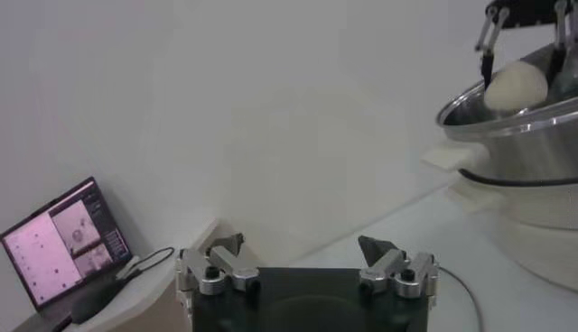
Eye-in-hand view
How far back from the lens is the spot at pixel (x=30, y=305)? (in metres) 0.841 metres
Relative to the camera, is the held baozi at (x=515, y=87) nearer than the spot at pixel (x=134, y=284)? yes
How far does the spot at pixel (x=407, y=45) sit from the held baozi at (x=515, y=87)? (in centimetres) 30.1 centimetres
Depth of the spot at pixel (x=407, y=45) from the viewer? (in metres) 0.632 metres
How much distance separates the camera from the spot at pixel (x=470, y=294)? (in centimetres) 39.7 centimetres
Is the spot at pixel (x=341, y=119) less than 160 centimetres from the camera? yes
